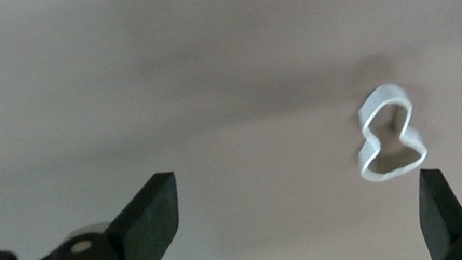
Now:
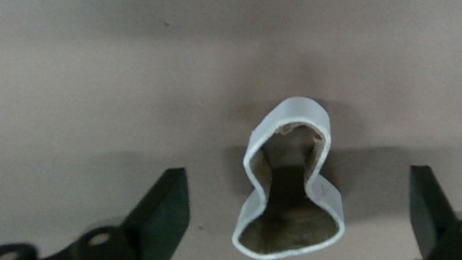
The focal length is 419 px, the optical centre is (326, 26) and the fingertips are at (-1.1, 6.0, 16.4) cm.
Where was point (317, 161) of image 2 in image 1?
[407, 121]
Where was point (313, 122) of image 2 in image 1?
[400, 101]
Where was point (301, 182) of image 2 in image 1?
[395, 133]
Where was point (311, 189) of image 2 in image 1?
[403, 137]
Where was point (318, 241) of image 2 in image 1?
[414, 163]
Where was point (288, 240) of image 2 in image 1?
[394, 165]
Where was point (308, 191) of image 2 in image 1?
[401, 138]
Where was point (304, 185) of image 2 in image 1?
[400, 135]
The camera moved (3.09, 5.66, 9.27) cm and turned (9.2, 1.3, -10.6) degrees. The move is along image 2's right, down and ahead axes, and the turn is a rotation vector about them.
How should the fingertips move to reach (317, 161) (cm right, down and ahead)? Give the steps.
In image 1: (407, 121)
Lens distortion: small
Corrected for the turn = (407, 121) rotated by (-9.2, -1.3, 10.6) degrees = (375, 208)
Disparity in x = 375 - 317 = 58 px
Pixels from centre = 375 - 326 = 49 px
Depth = (focal length · move right - pixels from centre · move ahead) / disparity = (419 · 3.09 - 49 · 9.27) / 58 = (1294.71 - 454.23) / 58 = 840.48 / 58 = 14.5 cm
Right of the camera = (x - centre x) · depth / focal length = (317 - 326) · 14.5 / 419 = -0.3 cm
Down from the camera = (y - centre y) · depth / focal length = (161 - 26) · 14.5 / 419 = 4.7 cm
Offset = (right, down, depth) - fingertips = (-0.3, 4.7, 14.5) - (-1.1, 6.0, 16.4) = (0.8, -1.3, -1.9) cm
Is that point where the fingertips would close? maybe
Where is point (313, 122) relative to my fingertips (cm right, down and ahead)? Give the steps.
In image 1: (400, 101)
Lens distortion: small
Corrected for the turn = (400, 101) rotated by (-9.2, -1.3, 10.6) degrees = (371, 185)
Disparity in y = 185 - 122 = 63 px
Pixels from centre = 185 - 26 = 159 px
Depth = (focal length · move down - pixels from centre · move ahead) / disparity = (419 · 5.66 - 159 · 9.27) / 63 = (2371.54 - 1473.93) / 63 = 897.61 / 63 = 14.2 cm
Right of the camera = (x - centre x) · depth / focal length = (313 - 326) · 14.2 / 419 = -0.4 cm
Down from the camera = (y - centre y) · depth / focal length = (122 - 26) · 14.2 / 419 = 3.3 cm
Offset = (right, down, depth) - fingertips = (-0.4, 3.3, 14.2) - (-1.1, 6.0, 16.4) = (0.7, -2.7, -2.2) cm
Is that point where the fingertips would close? no
